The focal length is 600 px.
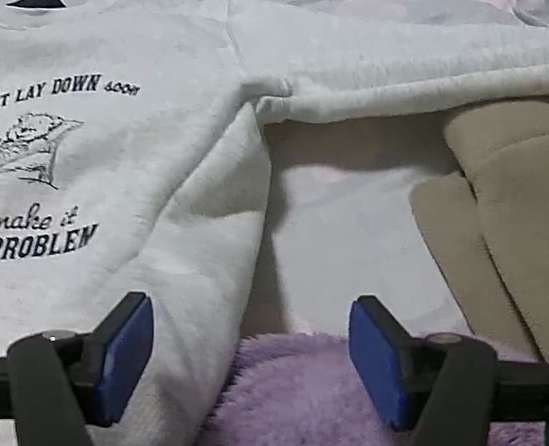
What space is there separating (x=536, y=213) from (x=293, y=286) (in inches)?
5.31

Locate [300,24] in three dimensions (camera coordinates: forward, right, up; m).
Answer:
(0.496, 0.023, 0.167)

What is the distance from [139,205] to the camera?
14.80 inches

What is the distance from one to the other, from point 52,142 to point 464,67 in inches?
11.69

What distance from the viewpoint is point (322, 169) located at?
0.39 meters

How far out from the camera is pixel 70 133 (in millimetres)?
437

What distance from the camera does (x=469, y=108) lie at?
13.67 inches

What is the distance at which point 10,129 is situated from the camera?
0.45 meters

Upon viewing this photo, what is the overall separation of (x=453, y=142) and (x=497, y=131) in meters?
0.03

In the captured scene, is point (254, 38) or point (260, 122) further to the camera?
point (254, 38)

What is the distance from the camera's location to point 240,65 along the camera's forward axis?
0.47m

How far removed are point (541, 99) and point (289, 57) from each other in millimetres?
210

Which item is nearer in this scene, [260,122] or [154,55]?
[260,122]

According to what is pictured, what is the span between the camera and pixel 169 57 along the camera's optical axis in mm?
482

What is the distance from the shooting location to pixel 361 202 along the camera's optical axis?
36.8 cm

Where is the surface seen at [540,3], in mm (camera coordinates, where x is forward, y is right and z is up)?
(507, 253, 200)

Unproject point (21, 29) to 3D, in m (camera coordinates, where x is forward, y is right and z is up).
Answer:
(0.525, -0.242, 0.182)

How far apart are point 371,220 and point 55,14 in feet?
1.23

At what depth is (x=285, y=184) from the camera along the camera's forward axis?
1.264ft

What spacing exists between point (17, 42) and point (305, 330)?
392mm
